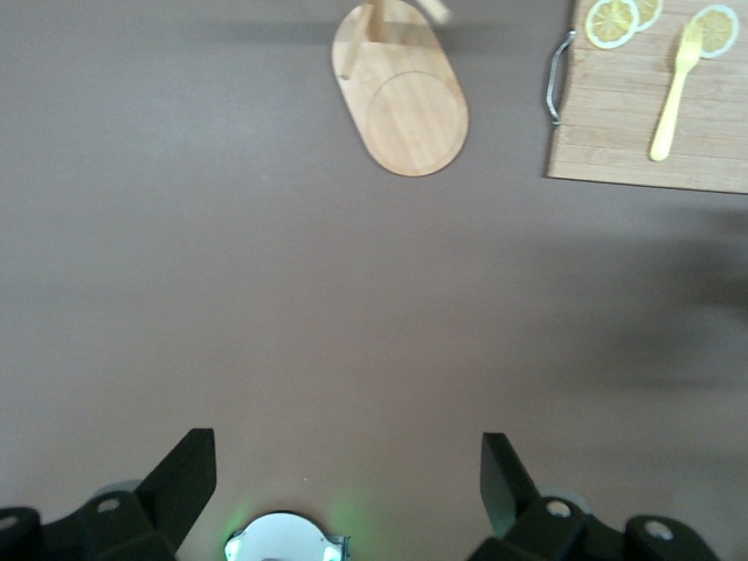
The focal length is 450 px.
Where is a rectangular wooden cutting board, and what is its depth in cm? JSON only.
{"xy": [614, 92], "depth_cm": 55.9}
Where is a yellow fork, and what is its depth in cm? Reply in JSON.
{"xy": [690, 52], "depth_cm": 53.9}
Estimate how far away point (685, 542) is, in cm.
9.3
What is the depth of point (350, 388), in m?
0.680
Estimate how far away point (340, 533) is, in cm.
74.3
